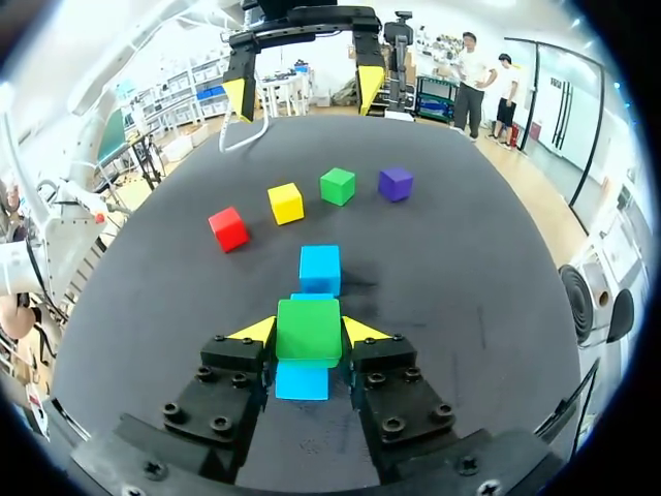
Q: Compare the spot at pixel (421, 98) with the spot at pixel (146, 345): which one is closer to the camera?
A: The spot at pixel (146, 345)
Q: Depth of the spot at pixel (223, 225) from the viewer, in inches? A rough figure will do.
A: 8 inches
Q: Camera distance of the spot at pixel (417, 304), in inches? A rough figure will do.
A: 6 inches
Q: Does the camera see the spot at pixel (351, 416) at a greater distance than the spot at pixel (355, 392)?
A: Yes
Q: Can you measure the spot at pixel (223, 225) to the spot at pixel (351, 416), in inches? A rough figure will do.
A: 8 inches
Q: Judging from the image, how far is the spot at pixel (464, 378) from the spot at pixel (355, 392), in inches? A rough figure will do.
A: 5 inches
